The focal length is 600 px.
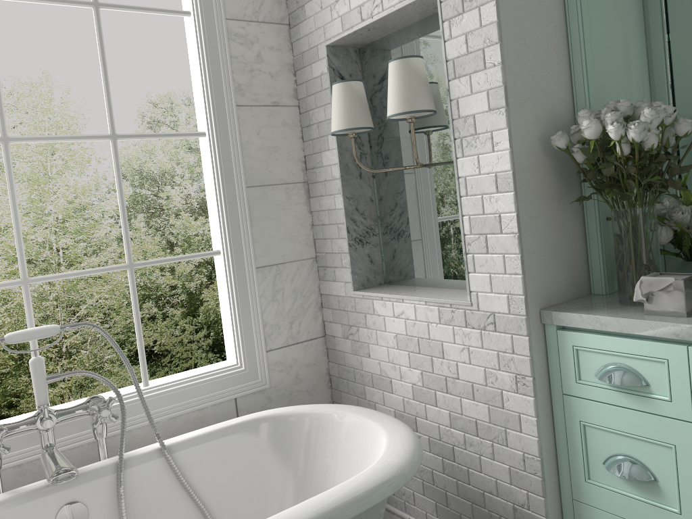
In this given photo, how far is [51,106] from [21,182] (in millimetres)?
948

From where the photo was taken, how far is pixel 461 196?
2.09 m

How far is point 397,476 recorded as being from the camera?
1773 millimetres

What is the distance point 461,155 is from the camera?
6.75 feet

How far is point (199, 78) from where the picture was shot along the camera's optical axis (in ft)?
8.53

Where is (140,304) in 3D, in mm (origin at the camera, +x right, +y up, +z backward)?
(-2551, -870, -7424)

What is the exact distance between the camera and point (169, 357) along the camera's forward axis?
25.0 feet

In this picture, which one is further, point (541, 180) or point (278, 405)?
point (278, 405)

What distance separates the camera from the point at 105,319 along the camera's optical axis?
23.6 feet

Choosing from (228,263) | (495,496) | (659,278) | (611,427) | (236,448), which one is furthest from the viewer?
(228,263)

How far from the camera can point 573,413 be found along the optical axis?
191 cm

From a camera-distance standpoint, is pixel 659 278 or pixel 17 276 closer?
pixel 659 278

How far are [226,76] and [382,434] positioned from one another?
164 centimetres

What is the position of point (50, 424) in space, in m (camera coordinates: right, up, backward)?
(-0.99, -0.64, -2.01)

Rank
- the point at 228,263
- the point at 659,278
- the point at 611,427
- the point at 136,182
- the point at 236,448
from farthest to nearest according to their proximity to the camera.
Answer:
the point at 136,182 > the point at 228,263 > the point at 236,448 > the point at 611,427 > the point at 659,278

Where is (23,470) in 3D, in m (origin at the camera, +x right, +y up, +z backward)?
(-1.16, -0.85, -2.15)

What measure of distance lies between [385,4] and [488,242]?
1.00 m

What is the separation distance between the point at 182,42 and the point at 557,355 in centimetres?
713

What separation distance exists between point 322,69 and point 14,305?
5.54 m

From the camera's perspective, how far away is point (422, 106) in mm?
2104

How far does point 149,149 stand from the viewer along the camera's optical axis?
7.53 m

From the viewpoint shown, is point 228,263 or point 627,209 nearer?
point 627,209

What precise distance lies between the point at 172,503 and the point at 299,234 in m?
1.26
